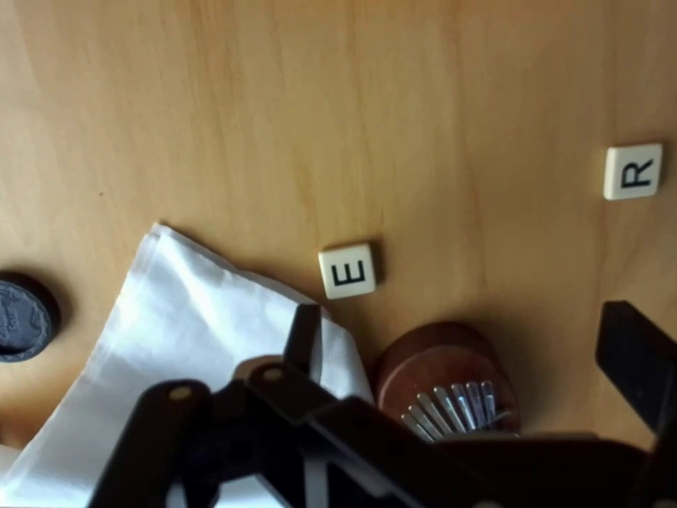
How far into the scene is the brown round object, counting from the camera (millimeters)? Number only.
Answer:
186
